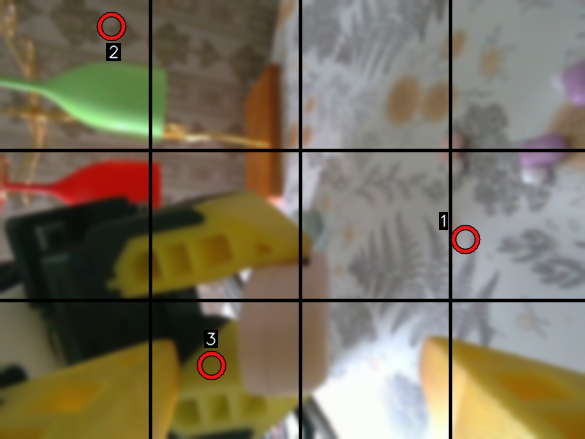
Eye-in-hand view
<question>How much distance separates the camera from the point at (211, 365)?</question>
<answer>0.13 metres</answer>
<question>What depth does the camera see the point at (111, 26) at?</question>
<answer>0.56 metres</answer>
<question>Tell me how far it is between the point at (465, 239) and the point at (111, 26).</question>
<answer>0.61 metres</answer>
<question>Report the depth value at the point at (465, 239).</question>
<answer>0.23 metres</answer>
